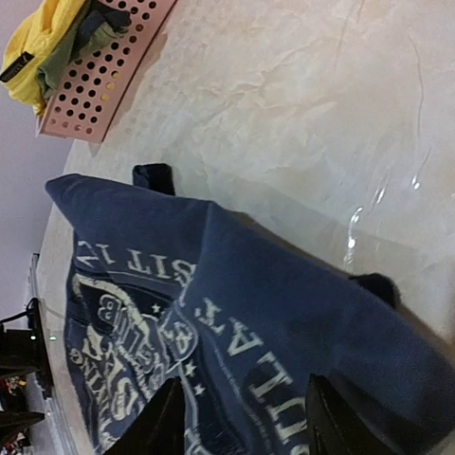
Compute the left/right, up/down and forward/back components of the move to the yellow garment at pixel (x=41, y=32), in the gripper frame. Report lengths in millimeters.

Left 197 millimeters, up 161 millimeters and forward 233 millimeters

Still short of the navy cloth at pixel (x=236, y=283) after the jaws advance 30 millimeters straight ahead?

Yes

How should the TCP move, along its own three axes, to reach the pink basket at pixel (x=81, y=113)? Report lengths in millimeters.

Left 185 millimeters, up 69 millimeters and forward 290 millimeters

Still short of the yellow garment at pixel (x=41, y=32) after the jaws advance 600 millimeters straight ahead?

No

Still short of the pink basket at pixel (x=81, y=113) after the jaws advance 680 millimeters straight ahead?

No

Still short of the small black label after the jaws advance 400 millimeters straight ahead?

No

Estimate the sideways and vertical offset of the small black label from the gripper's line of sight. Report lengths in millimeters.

Left 203 millimeters and up 129 millimeters

